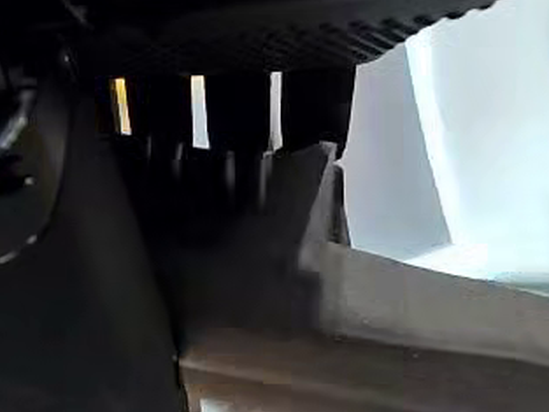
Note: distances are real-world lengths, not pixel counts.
Judging from the image, how far is pixel (100,149) from pixel (313,274)?
Somewhere around 42 millimetres.

What's the range from the camera to pixel (313,274)?
Approximately 90 millimetres.

the depth at pixel (183,305)?
About 82 millimetres from the camera.

Report the depth value at pixel (318,398).
Its depth is about 89 millimetres.

